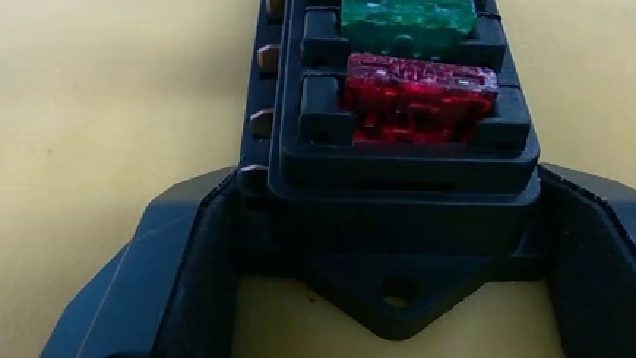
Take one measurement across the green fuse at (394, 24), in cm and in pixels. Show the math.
Real size ~ 2.1 cm
Edge pixels: (341, 22), (471, 29)
Size in pixels = sqrt((471 - 341)**2 + (29 - 22)**2) = 130 px
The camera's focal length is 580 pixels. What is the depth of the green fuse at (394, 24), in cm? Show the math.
Depth = focal length * real size / size in pixels = 580 * 2.1 / 130 = 9.4 cm
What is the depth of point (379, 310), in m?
0.080
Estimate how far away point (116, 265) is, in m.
0.065
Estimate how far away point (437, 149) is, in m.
0.082
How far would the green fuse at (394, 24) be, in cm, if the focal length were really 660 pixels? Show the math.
Depth = focal length * real size / size in pixels = 660 * 2.1 / 130 = 10.7 cm
